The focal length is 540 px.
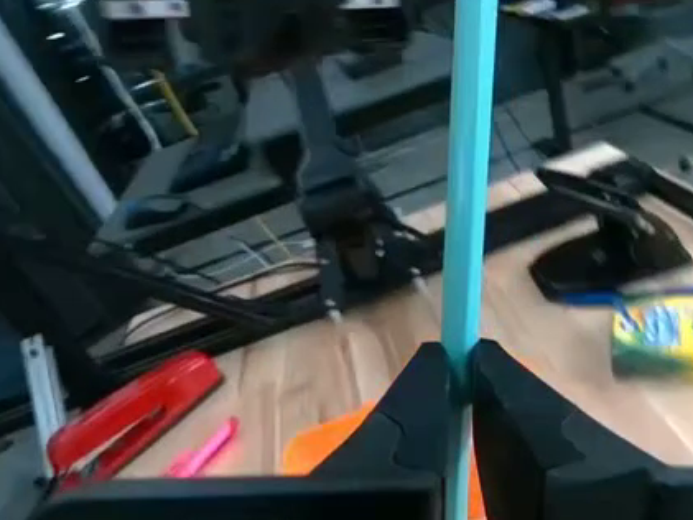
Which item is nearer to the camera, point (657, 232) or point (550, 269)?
point (657, 232)

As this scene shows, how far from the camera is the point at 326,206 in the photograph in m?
0.58

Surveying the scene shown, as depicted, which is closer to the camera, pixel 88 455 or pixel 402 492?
pixel 402 492

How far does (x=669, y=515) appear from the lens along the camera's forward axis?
0.03m

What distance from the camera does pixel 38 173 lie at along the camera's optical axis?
292.1cm

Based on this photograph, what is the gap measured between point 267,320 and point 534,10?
2239 millimetres

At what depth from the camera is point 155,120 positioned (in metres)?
3.47

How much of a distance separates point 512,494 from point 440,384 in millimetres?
20

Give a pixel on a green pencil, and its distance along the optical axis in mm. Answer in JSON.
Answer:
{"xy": [469, 158], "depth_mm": 94}

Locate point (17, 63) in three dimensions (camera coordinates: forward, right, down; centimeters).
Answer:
(300.7, -169.6, -102.1)

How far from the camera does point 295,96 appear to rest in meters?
0.64

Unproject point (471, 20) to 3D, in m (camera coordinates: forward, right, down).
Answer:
(0.089, 0.021, -0.041)

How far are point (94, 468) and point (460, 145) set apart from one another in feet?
1.80

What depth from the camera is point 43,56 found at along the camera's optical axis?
125.72 inches

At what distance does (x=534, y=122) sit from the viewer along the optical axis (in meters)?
3.12

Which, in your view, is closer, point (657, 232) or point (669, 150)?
point (657, 232)

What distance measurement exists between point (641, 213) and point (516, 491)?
1.598 feet

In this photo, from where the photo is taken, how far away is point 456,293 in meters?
0.10
